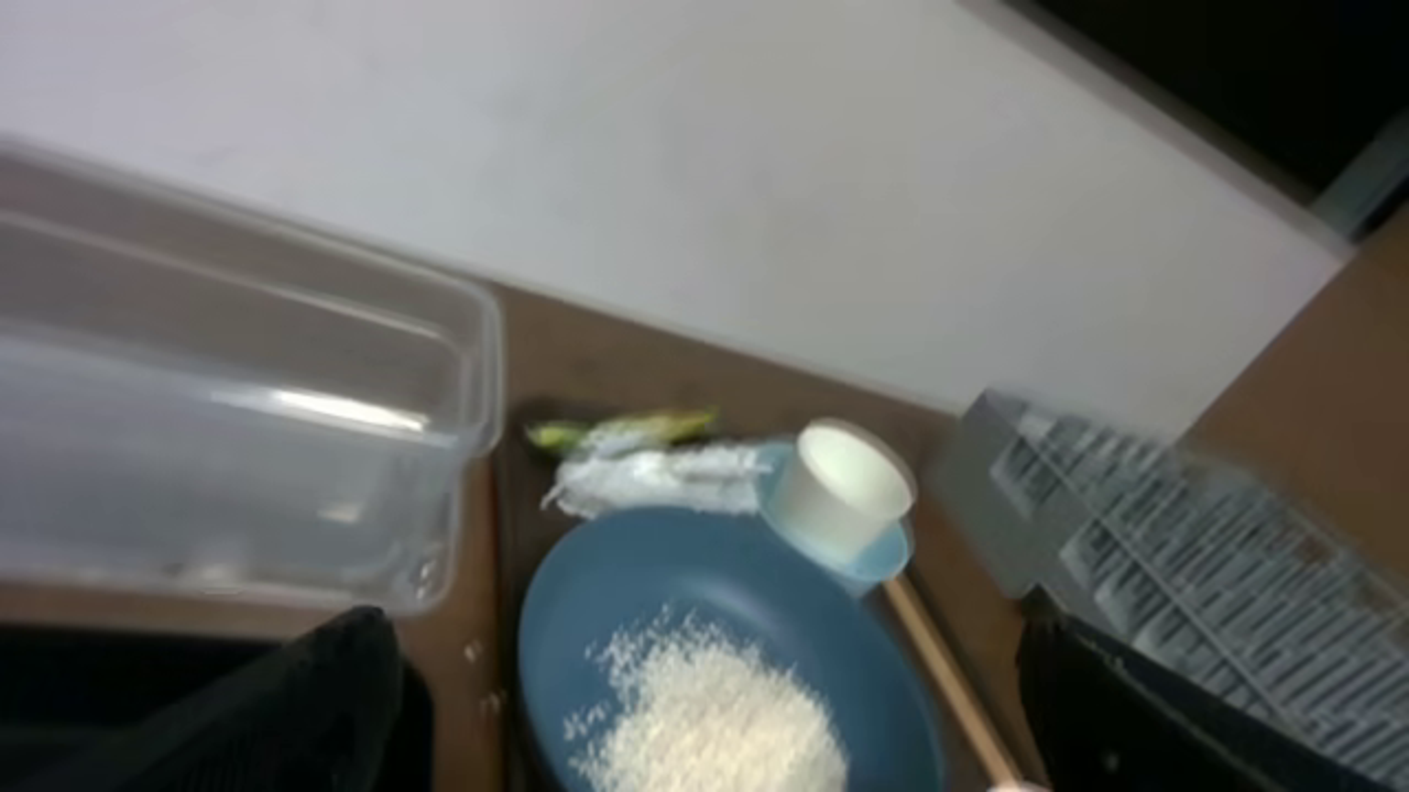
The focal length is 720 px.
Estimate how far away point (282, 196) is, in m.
0.529
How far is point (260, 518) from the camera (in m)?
0.294
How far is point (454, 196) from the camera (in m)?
0.561
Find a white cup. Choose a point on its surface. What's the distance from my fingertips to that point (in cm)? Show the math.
Where the fingertips would meet: at (702, 650), depth ≈ 9.5 cm
White cup: at (820, 509), depth ≈ 40.2 cm
Ahead = object depth - fingertip depth = 40.2 - 9.5 = 30.7 cm
Right of the fingertips ≈ 6.3 cm
Down from the fingertips ≈ 2.9 cm
Distance = √(ahead² + right² + down²) = √(30.7² + 6.3² + 2.9²) = 31.5 cm
